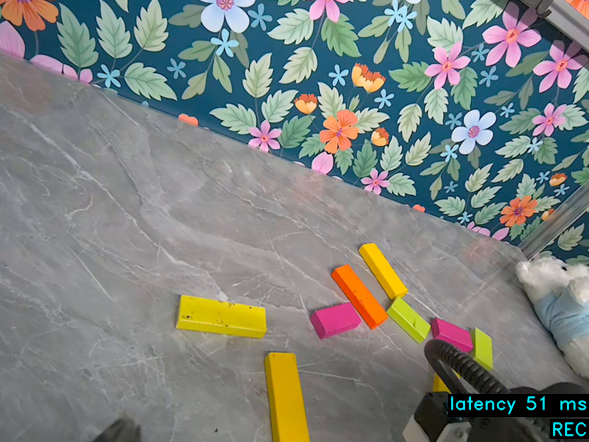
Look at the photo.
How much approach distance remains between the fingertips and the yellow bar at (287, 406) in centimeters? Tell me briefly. Estimated 17.1 cm.
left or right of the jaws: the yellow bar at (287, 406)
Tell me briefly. Going by the photo, left.
